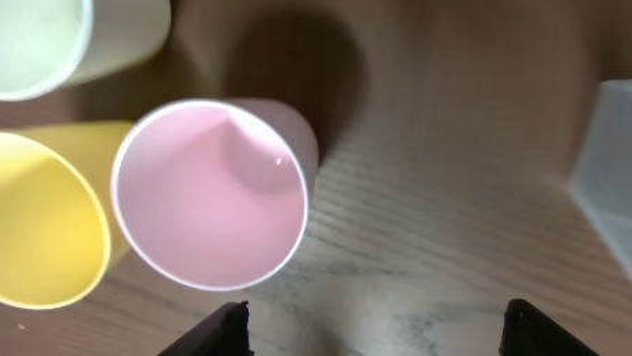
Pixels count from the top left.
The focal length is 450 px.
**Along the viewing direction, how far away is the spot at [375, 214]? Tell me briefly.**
Depth: 10.0 inches.

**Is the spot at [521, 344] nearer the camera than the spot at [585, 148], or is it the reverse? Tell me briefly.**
The spot at [521, 344].

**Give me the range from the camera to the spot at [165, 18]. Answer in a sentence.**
It's roughly 9.4 inches from the lens.

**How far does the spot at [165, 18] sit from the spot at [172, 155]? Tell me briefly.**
Roughly 3.1 inches.

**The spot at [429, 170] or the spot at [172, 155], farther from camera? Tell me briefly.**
Farther: the spot at [429, 170]

